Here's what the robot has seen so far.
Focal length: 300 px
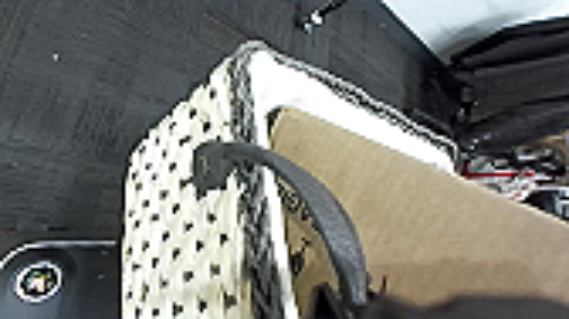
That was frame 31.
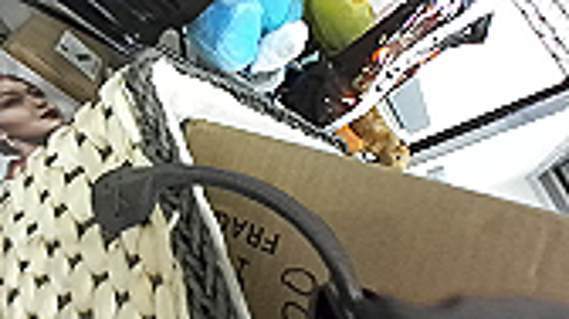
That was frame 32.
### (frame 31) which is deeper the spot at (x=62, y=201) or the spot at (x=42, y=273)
The spot at (x=62, y=201).

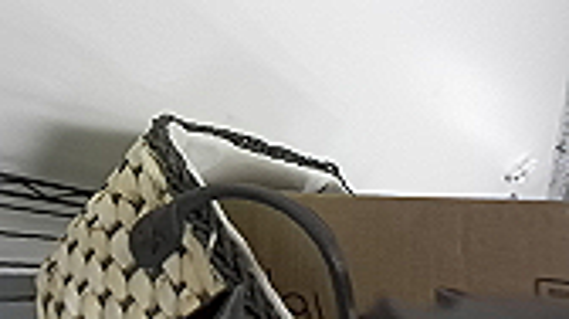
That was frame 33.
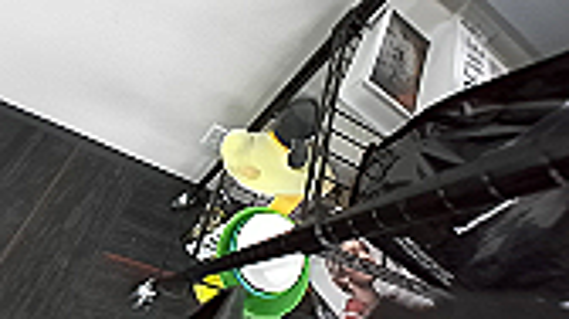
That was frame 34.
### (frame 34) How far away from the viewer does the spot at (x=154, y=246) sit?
43.4 in.

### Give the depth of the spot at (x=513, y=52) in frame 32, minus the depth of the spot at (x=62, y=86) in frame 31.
13.1 in.

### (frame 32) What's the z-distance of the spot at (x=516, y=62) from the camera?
44.4 in.

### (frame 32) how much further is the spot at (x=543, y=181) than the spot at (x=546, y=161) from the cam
26.9 in.

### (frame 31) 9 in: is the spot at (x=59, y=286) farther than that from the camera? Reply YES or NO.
YES.

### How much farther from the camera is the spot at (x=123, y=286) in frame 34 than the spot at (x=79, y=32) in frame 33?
28.2 in.

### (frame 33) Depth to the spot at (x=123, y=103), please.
14.2 in.

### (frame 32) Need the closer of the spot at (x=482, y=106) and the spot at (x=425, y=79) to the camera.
The spot at (x=425, y=79).

